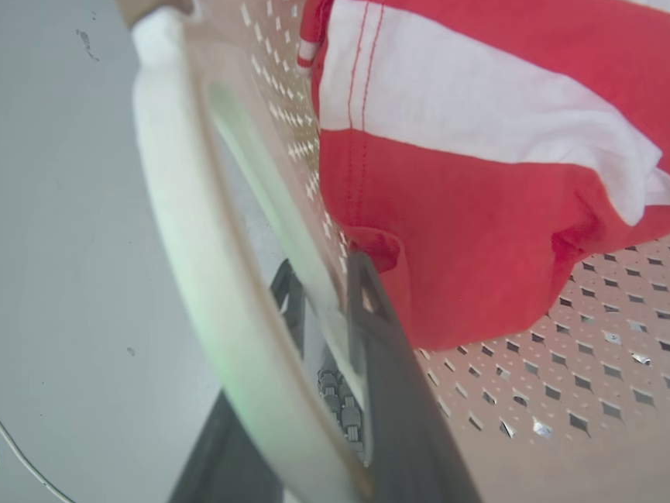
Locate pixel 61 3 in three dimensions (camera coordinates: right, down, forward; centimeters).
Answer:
(-31.7, -28.8, 42.1)

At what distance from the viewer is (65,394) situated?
0.527 m

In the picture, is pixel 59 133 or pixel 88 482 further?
pixel 88 482

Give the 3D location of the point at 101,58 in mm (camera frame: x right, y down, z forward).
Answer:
(-275, -228, 436)

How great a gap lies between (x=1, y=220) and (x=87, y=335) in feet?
0.601

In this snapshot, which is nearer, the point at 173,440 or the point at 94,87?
the point at 94,87

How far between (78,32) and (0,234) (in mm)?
275

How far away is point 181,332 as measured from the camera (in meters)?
0.517

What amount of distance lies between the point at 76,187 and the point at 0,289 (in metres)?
0.181

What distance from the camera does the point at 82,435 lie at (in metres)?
0.544

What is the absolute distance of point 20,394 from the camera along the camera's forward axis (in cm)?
52.5

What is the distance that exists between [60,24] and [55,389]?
47.3 cm

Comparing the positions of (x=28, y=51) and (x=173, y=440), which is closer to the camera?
(x=28, y=51)

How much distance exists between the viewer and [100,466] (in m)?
0.569

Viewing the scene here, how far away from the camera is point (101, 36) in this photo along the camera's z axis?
0.431 m

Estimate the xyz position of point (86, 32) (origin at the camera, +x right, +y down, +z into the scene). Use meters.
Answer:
(-0.291, -0.256, 0.430)

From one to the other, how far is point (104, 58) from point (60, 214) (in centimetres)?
20.0

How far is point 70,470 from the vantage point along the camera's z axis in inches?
22.35

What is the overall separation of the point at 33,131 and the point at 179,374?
361mm

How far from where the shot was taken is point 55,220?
0.479 m

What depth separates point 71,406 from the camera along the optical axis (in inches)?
20.94
